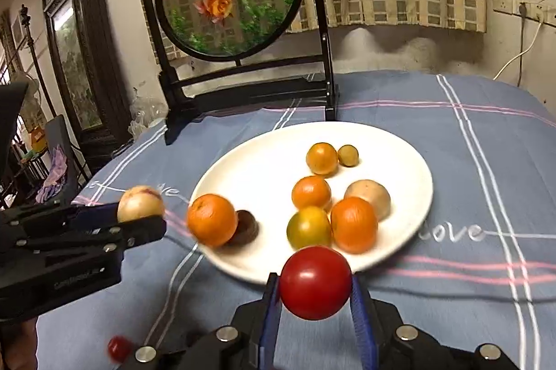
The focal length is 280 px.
If you covered the left half of this photo with your hand, would most of the white plate at (394, 150) still be visible? Answer: yes
Which of the red tomato at (315, 282) or the pale tan fruit at (369, 192) would a ball rolled straight from the camera at constant speed hit first, if aimed at each in turn? Answer: the red tomato
Say the white plate at (394, 150) is blown leftward. Does it drift toward the middle or the edge of the image? Answer: the middle
With equal real widths, which would appear wider in the image: the red tomato at (315, 282) or the green-yellow citrus? Answer: the red tomato
Using top-left origin pixel coordinates, which of the red tomato at (315, 282) or the green-yellow citrus has the maximum vertical coordinate? Answer: the red tomato
A curtain is raised over the photo from its bottom edge. Which of the red tomato at (315, 282) or the green-yellow citrus gets covered first? Answer: the red tomato
